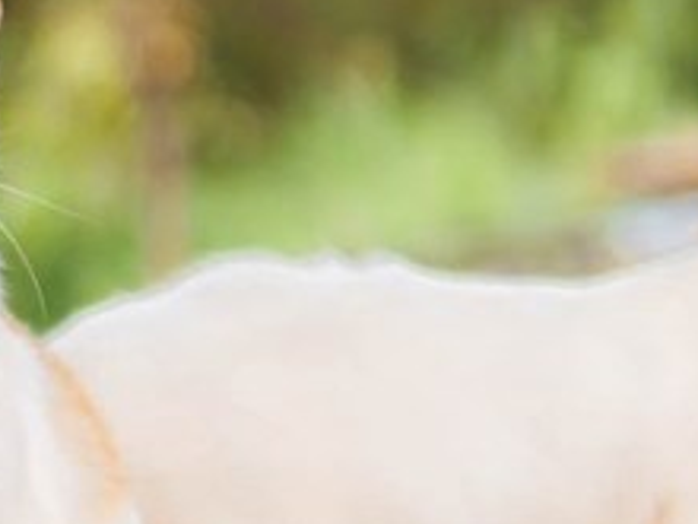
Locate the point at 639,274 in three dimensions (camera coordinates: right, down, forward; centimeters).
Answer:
(39, 2, 372)

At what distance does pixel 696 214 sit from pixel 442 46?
2296 millimetres

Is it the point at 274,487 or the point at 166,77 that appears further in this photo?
the point at 166,77

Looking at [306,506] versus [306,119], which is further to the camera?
[306,119]

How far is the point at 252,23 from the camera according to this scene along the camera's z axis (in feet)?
45.1

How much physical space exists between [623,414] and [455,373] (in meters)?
0.22

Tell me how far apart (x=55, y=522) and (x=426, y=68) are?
11.0 metres

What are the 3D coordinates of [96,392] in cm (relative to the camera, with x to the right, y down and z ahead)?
(-32, 17, 344)

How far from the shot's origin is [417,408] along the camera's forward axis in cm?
343

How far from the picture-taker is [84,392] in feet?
10.5

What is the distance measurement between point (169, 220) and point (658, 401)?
8.56 metres

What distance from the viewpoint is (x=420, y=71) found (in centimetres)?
1378

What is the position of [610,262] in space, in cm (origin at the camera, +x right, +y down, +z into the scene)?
(110, 0, 1150)

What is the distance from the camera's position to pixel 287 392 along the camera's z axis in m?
3.43

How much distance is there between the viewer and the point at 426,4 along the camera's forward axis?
1385cm

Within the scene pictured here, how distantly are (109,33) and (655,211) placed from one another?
2.61m

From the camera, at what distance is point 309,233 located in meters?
12.4

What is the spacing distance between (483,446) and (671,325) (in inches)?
13.2

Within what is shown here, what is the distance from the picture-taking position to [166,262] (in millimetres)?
11826

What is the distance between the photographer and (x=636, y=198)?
39.7ft
